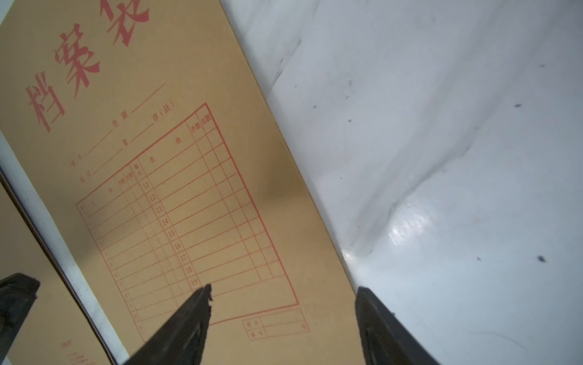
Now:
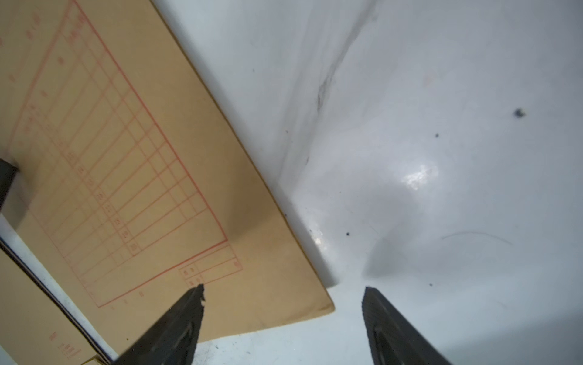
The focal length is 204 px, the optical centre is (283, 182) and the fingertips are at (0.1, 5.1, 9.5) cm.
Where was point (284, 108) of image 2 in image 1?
[360, 210]
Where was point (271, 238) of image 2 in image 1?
[342, 310]
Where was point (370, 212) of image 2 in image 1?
[416, 301]
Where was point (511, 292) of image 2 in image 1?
out of view
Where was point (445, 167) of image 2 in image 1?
[481, 281]
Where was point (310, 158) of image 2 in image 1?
[373, 250]
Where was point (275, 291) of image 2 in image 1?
[333, 355]
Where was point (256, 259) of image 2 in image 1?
[321, 325]
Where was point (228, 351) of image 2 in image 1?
out of view
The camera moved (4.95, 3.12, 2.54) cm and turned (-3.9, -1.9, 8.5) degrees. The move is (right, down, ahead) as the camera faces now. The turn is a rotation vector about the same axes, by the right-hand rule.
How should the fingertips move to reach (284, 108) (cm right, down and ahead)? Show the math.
Same point in image 1: (360, 210)
Lens distortion: small
With the camera's turn undone = (360, 210) rotated by (3.9, 1.9, -8.5) degrees = (370, 184)
Shift in x = 370 − 284 = 86 px
Pixels from centre = 370 − 283 = 87 px
Depth = (focal length × move right − pixels from centre × move ahead) / shift = (204 × 4.95 − 87 × 2.54) / 86 = (1009.8 − 220.98) / 86 = 788.82 / 86 = 9.2 cm
Right of the camera ≈ 0.0 cm
Down from the camera ≈ -3.1 cm
Offset = (right, down, depth) − fingertips = (0.0, -3.1, 9.2) − (0.1, 5.1, 9.5) = (-0.1, -8.2, -0.3) cm
Between the fingers? no
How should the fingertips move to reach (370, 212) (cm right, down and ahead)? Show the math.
Same point in image 1: (416, 301)
Lens distortion: small
With the camera's turn undone = (416, 301) rotated by (3.9, 1.9, -8.5) degrees = (436, 265)
Shift in x = 436 − 370 = 66 px
Pixels from centre = 436 − 283 = 153 px
Depth = (focal length × move right − pixels from centre × move ahead) / shift = (204 × 4.95 − 153 × 2.54) / 66 = (1009.8 − 388.62) / 66 = 621.18 / 66 = 9.4 cm
Right of the camera = (x − centre x) × depth / focal length = (370 − 283) × 9.4 / 204 = 4.0 cm
Down from the camera = (y − centre y) × depth / focal length = (212 − 182) × 9.4 / 204 = 1.4 cm
Offset = (right, down, depth) − fingertips = (4.0, 1.4, 9.4) − (0.1, 5.1, 9.5) = (3.9, -3.7, -0.1) cm
Between the fingers? no
